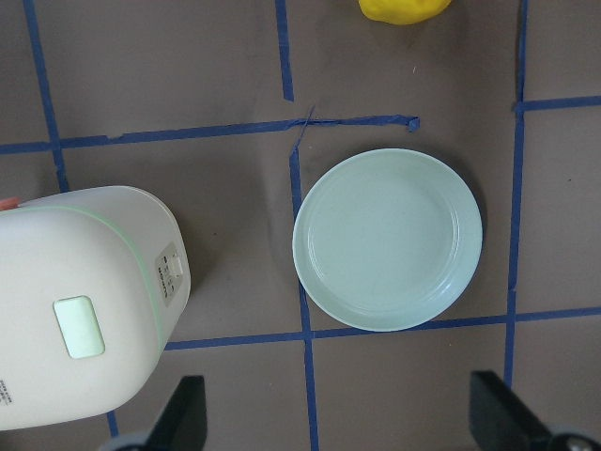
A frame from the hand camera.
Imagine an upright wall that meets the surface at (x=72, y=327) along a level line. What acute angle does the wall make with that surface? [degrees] 88 deg.
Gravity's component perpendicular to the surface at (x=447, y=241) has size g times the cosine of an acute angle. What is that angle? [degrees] 11 deg.
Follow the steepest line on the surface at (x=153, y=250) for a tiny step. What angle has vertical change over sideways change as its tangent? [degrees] 86 deg.
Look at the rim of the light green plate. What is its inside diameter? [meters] 0.188 m.
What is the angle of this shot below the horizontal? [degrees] 76 deg.
